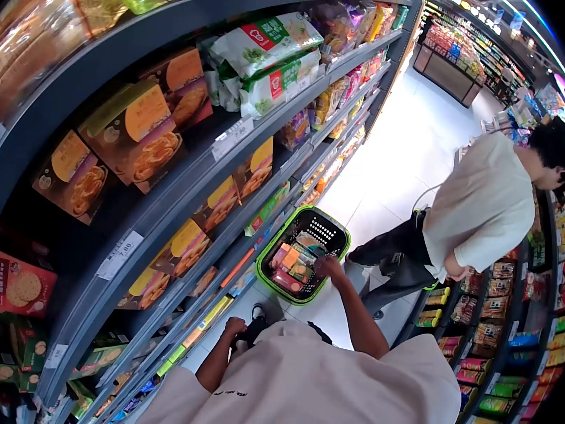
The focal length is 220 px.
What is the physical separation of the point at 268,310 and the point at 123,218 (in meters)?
1.335

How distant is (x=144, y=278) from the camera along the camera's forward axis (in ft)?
1.279

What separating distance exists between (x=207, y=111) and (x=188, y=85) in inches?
3.27

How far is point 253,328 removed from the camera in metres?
1.274

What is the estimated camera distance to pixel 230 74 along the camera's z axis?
0.337 m

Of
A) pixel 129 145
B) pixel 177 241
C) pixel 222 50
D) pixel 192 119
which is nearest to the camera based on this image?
pixel 129 145

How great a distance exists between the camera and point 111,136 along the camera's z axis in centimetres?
19.7

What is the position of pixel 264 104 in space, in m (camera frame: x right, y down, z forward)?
(-0.031, -0.204, 0.376)

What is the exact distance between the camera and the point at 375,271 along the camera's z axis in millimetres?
1576

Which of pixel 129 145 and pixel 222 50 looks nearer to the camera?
pixel 129 145

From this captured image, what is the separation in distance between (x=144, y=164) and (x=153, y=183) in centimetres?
4.7

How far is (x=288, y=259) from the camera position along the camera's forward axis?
1391 millimetres

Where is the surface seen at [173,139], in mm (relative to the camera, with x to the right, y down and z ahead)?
(-172, -117, 301)

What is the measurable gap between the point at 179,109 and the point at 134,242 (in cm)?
24.1

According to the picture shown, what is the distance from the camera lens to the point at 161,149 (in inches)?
11.47

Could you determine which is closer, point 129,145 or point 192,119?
point 129,145

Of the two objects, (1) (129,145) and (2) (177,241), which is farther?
(2) (177,241)

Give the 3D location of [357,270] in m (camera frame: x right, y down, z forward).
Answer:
(0.594, 0.457, 1.597)

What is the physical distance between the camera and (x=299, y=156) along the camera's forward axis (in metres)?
0.741

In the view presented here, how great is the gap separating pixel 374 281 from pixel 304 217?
2.708 ft

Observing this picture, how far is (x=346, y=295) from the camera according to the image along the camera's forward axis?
0.555 meters

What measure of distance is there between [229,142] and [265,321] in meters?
1.351

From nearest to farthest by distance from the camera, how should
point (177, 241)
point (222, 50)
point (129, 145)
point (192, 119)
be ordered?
point (129, 145) → point (222, 50) → point (192, 119) → point (177, 241)
